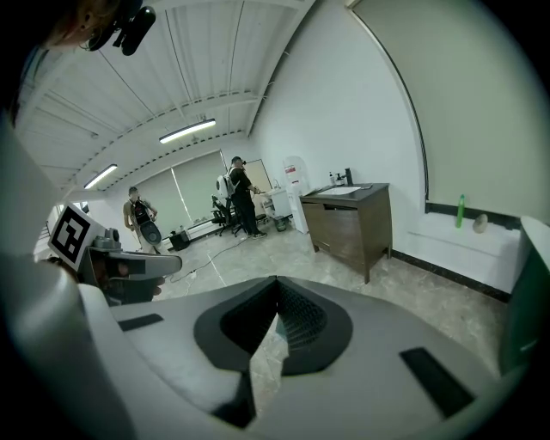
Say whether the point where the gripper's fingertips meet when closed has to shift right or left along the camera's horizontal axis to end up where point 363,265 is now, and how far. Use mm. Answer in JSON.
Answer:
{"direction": "right", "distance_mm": 725}

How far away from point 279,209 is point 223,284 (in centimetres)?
184.0

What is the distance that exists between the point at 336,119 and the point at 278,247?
6.295ft

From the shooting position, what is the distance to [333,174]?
4.925 feet

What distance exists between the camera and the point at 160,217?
3.550m

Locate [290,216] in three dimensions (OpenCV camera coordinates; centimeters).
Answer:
(33.0, 1.9, 291.2)

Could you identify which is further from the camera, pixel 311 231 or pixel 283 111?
pixel 283 111

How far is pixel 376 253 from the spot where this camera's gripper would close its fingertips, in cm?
124.6

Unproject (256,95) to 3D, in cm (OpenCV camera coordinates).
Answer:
(-40.7, -245.9, 208.7)

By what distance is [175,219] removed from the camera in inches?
149.41

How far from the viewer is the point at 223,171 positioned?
4050 mm

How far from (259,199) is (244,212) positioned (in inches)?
58.60

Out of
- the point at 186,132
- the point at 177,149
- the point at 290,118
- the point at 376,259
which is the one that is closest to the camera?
the point at 376,259

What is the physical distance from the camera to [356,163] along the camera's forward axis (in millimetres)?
1143

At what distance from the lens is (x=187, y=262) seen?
8.099 feet

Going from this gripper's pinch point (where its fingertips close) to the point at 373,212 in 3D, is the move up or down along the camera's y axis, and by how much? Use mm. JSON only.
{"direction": "up", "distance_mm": 73}

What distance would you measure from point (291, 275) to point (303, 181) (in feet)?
4.800

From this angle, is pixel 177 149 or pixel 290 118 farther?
pixel 177 149

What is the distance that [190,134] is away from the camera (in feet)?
9.158

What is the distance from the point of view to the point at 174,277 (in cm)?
196.2

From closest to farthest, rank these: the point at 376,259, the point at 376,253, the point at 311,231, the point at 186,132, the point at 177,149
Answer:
1. the point at 376,253
2. the point at 376,259
3. the point at 311,231
4. the point at 186,132
5. the point at 177,149

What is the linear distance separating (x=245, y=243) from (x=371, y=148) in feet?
8.397

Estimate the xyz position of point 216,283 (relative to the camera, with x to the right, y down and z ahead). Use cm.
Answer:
(-82.5, 94.5, 158.8)

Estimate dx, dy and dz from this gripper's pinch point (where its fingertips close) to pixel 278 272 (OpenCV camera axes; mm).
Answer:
(27, 645, 1382)

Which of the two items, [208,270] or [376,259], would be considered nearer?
[376,259]

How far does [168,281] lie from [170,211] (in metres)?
2.785

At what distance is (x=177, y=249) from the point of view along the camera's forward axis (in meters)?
3.521
